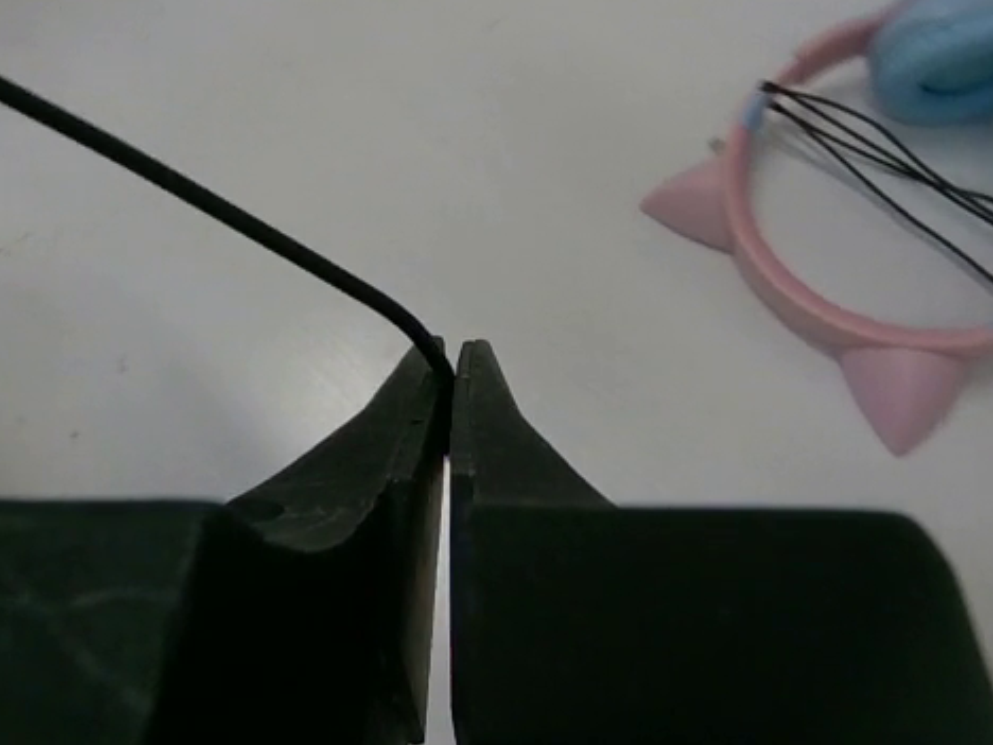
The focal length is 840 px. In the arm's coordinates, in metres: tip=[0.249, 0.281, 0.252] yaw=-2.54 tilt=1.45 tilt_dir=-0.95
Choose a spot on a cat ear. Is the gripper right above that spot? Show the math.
Cat ear: at (907, 389)
Spot straight below the gripper: (554, 603)
Offset right in the image ≈ 0.156 m
Offset up in the image ≈ 0.079 m
Image right, in the arm's axes = (cos(yaw), sin(yaw)) = (cos(-2.54), sin(-2.54)) = (-0.824, -0.566)
Image up, in the arm's axes = (-sin(yaw), cos(yaw)) = (0.566, -0.824)
Move = offset right · image right + offset up · image up = 0.156 · (-0.824, -0.566) + 0.079 · (0.566, -0.824) = (-0.084, -0.153) m
Target = tip + move = (0.249, 0.281) + (-0.084, -0.153) = (0.165, 0.128) m
Length of the move = √((-0.084)² + (-0.153)²) = 0.175 m
Lined up (within 0.02 m)? 0.175 ≥ 0.02, so no
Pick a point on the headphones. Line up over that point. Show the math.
Headphones: at (972, 45)
Spot straight below the gripper: (554, 603)
Offset right in the image ≈ 0.209 m
Offset up in the image ≈ 0.225 m
Image right, in the arm's axes = (cos(yaw), sin(yaw)) = (cos(-2.54), sin(-2.54)) = (-0.824, -0.566)
Image up, in the arm's axes = (-sin(yaw), cos(yaw)) = (0.566, -0.824)
Move = offset right · image right + offset up · image up = 0.209 · (-0.824, -0.566) + 0.225 · (0.566, -0.824) = (-0.045, -0.304) m
Target = tip + move = (0.249, 0.281) + (-0.045, -0.304) = (0.204, -0.023) m
Length of the move = √((-0.045)² + (-0.304)²) = 0.307 m
Already lined up (within 0.02 m)? 0.307 ≥ 0.02, so no
